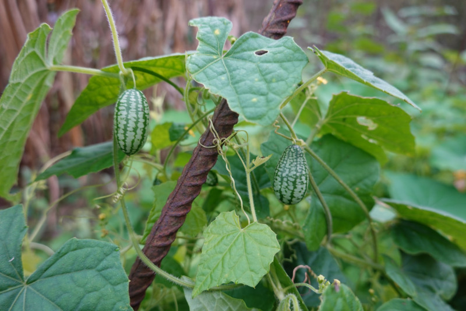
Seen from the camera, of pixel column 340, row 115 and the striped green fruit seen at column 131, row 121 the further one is pixel column 340, row 115.
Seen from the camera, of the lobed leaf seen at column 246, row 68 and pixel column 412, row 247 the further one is pixel column 412, row 247.
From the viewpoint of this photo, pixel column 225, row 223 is 0.174 meters away.
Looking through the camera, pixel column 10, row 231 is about 0.181 meters away.
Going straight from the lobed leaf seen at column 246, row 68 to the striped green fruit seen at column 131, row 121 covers 0.050 meters.
